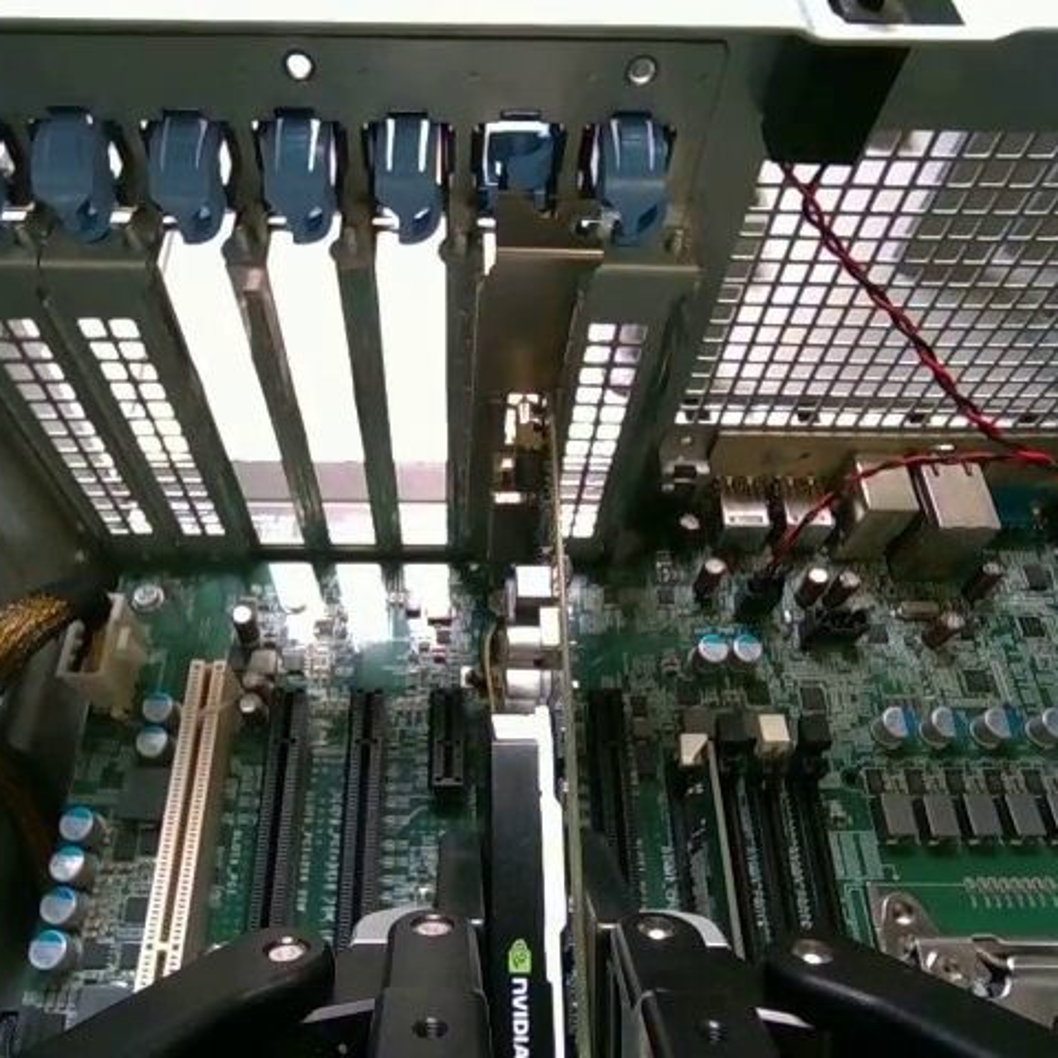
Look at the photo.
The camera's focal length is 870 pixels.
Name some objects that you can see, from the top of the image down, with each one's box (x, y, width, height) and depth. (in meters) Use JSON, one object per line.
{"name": "blue plastic clip", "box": [31, 110, 84, 132], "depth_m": 0.153}
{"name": "blue plastic clip", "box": [148, 112, 79, 133], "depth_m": 0.153}
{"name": "blue plastic clip", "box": [260, 115, 77, 130], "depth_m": 0.152}
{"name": "blue plastic clip", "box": [595, 115, 75, 130], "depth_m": 0.151}
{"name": "blue plastic clip", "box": [373, 117, 70, 128], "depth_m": 0.152}
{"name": "blue plastic clip", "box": [481, 121, 74, 86], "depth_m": 0.155}
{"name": "green motherboard", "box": [26, 564, 452, 454], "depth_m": 0.241}

